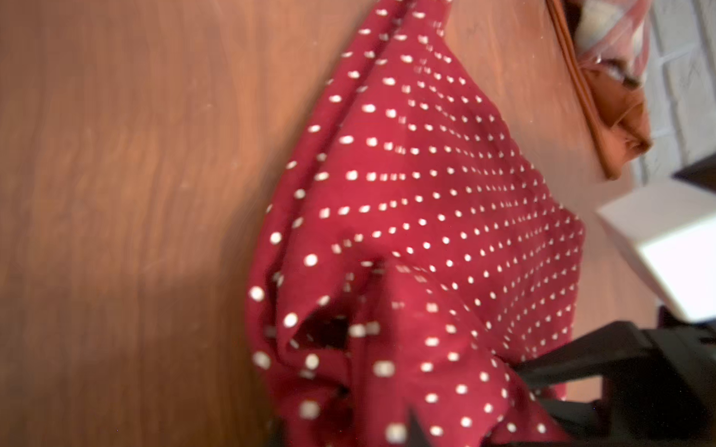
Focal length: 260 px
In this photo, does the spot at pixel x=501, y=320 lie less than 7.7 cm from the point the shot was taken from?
No.
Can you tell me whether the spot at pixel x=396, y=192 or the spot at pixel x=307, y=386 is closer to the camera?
spot at pixel x=307, y=386
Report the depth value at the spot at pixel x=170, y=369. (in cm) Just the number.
7.8
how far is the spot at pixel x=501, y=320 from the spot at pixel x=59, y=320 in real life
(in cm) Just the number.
19.8
